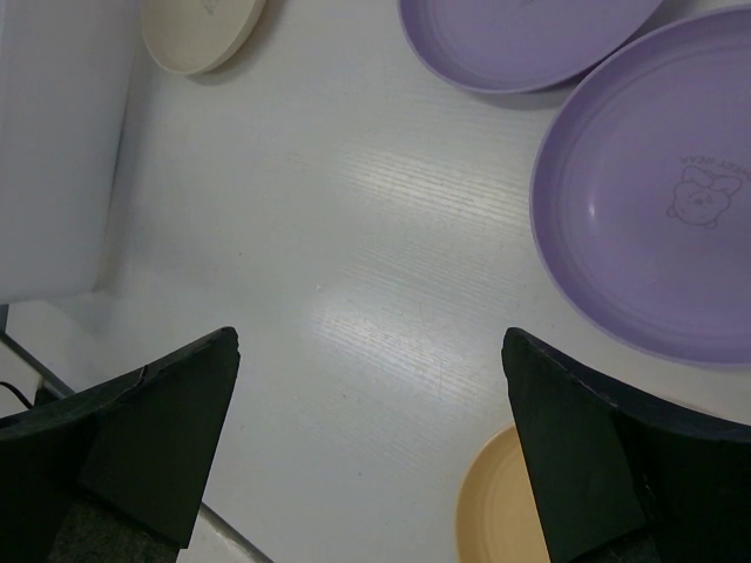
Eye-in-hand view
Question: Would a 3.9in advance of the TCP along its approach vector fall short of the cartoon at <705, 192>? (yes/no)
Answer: Yes.

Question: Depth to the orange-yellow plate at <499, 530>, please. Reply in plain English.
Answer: The camera is 13.1in from the orange-yellow plate at <499, 530>.

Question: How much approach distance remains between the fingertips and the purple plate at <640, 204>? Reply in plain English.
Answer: Estimated 5.6in.

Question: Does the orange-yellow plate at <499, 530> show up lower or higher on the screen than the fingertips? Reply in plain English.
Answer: The orange-yellow plate at <499, 530> is lower in the 2D image.

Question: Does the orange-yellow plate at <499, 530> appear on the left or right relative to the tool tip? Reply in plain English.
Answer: Right.

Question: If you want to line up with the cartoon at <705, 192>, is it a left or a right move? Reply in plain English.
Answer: Confirmed: right.

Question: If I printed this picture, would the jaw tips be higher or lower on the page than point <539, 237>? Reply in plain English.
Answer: In the picture, the jaw tips appear lower than point <539, 237>.

